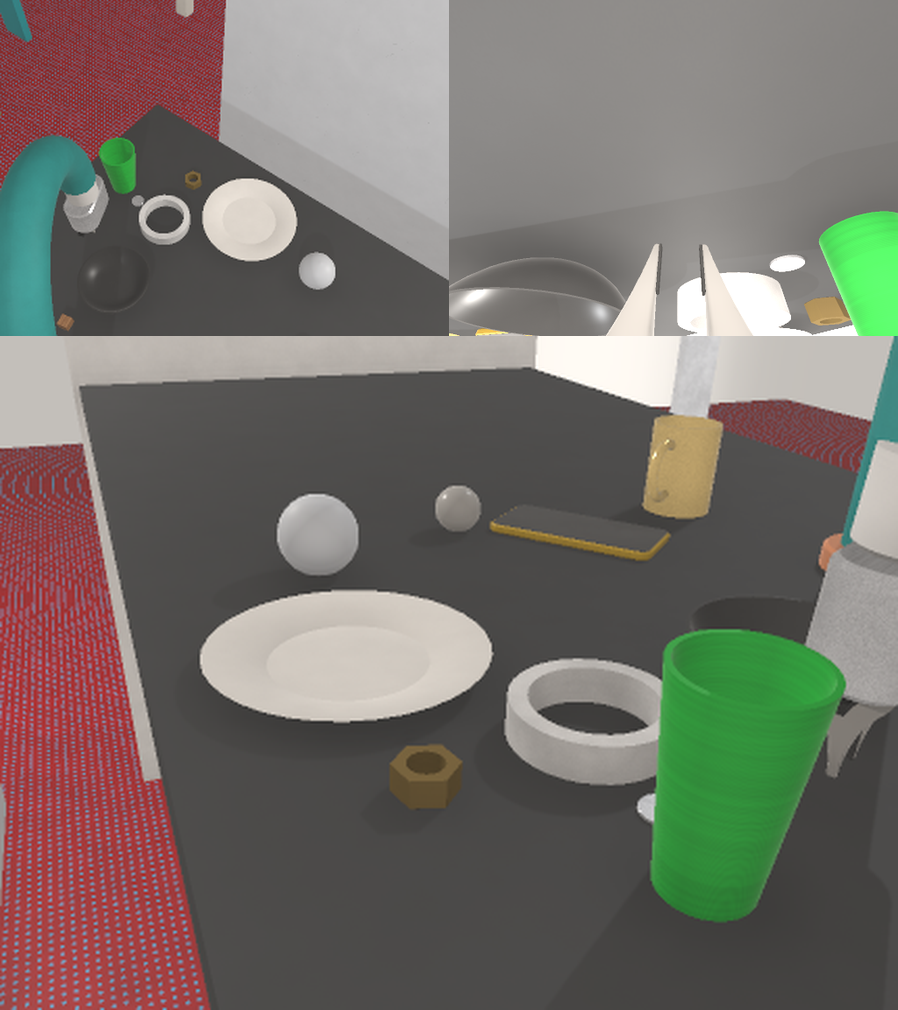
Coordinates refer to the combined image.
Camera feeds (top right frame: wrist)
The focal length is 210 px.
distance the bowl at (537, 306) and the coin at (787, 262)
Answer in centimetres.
Around 21.9 cm
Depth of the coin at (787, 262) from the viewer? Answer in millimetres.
Around 160 mm
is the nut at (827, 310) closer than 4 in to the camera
No
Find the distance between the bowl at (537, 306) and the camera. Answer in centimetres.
Around 19.5 cm
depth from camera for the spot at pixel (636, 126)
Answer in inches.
Around 3.3 in
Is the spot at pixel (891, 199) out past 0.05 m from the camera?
Yes
